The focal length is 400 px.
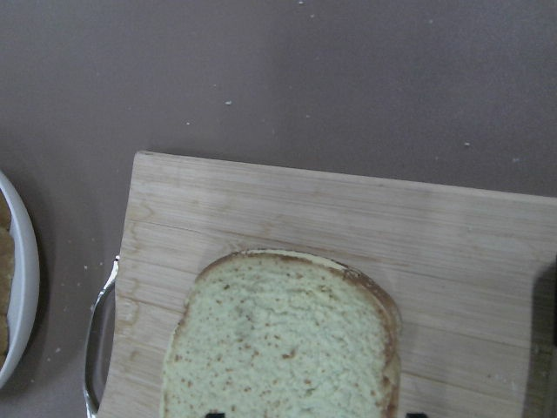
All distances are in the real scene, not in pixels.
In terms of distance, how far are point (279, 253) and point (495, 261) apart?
0.095 meters

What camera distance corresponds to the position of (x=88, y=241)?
26.7 cm

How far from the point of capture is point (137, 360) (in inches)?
8.96

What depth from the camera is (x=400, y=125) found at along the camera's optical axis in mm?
207

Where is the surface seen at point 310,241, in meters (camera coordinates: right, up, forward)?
(0.015, -0.017, 0.202)

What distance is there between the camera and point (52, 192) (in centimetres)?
27.9

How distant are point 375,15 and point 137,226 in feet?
0.582

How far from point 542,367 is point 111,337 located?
233 mm

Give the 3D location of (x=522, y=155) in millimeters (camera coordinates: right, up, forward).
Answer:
(114, 25, 189)

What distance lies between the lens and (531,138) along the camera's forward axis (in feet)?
0.617

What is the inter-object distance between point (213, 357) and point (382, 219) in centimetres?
10.3

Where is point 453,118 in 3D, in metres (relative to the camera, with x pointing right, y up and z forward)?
(0.086, 0.044, 0.200)

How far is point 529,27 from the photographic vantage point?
0.191 metres

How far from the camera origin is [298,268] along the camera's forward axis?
0.595 feet

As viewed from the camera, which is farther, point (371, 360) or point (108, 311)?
point (108, 311)

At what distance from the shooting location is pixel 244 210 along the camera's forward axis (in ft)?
0.701

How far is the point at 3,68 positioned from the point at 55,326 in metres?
0.197

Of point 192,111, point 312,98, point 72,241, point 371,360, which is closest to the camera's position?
point 371,360

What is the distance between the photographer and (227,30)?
0.243 meters

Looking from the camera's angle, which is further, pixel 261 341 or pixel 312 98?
pixel 312 98

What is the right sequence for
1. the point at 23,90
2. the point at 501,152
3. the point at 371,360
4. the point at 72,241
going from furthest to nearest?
the point at 23,90
the point at 72,241
the point at 501,152
the point at 371,360

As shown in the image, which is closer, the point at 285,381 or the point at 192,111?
the point at 285,381

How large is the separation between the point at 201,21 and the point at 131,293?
17.0cm
